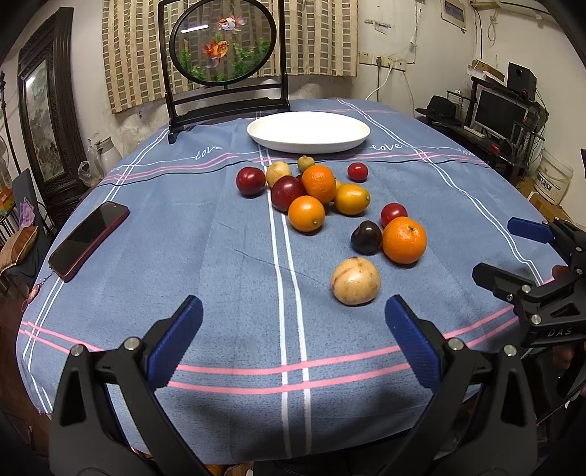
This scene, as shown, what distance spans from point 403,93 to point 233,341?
1.60 meters

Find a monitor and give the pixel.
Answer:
(498,113)

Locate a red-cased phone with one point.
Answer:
[89, 240]

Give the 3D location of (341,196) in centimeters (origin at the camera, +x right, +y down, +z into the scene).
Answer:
(5.4, -4.0, 24.4)

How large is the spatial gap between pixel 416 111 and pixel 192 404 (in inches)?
65.09

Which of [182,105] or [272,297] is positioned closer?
[272,297]

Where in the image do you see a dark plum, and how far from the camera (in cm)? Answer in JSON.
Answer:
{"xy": [366, 237], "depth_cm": 20.0}

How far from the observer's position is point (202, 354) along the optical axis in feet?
0.43

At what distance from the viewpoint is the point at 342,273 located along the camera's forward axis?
6.61 inches

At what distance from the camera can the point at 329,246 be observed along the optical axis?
0.719 feet

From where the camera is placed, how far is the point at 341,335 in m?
0.14

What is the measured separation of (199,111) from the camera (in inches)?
21.69

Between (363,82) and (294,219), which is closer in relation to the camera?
(294,219)

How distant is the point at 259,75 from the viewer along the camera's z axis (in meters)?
0.99

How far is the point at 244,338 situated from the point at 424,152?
0.46 metres

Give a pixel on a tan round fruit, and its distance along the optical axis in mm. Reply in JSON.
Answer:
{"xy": [355, 281], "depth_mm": 160}

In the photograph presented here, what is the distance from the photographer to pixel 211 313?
163 millimetres

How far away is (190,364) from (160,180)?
32.3 centimetres

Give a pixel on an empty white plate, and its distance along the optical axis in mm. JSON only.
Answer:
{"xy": [307, 131], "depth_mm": 475}

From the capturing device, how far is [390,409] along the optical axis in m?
0.10

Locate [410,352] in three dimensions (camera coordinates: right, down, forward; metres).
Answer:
(0.049, 0.050, 0.075)

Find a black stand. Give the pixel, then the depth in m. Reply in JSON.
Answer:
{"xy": [224, 44], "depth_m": 0.433}
